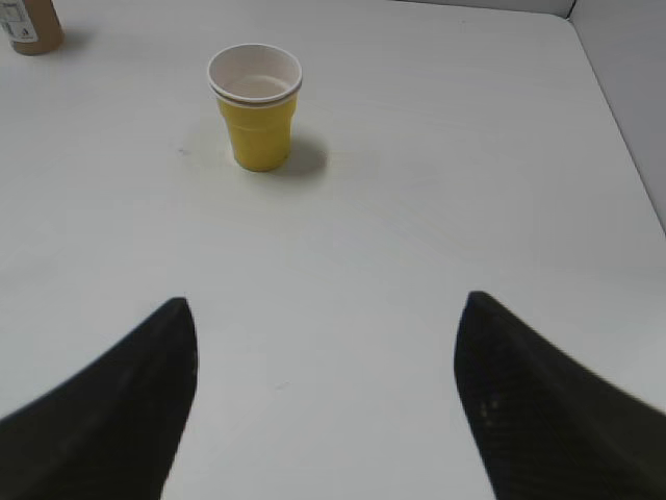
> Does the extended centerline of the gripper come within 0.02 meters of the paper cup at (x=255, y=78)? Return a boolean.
false
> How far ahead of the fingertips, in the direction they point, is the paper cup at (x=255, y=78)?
about 33.2 centimeters
